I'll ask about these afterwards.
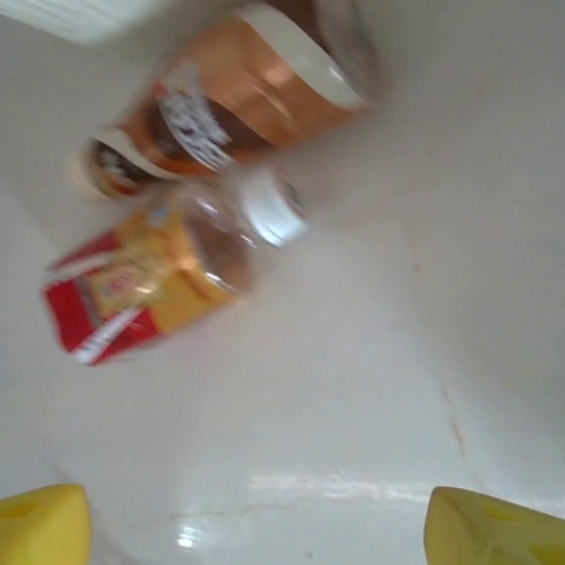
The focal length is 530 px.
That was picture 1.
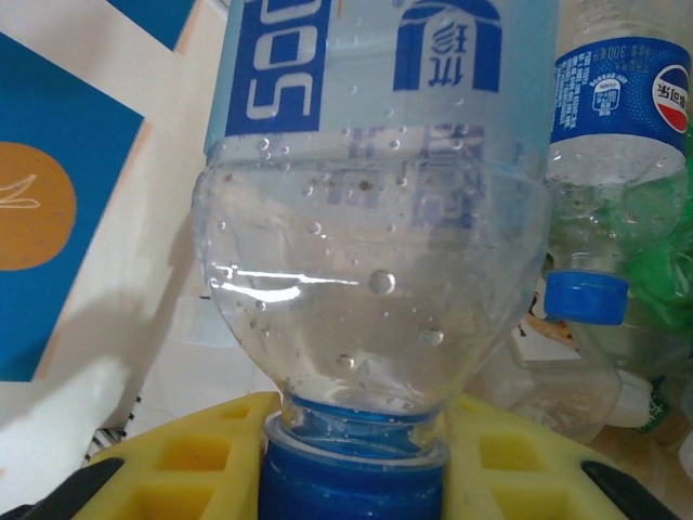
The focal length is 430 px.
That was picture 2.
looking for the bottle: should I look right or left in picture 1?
left
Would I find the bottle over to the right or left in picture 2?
right
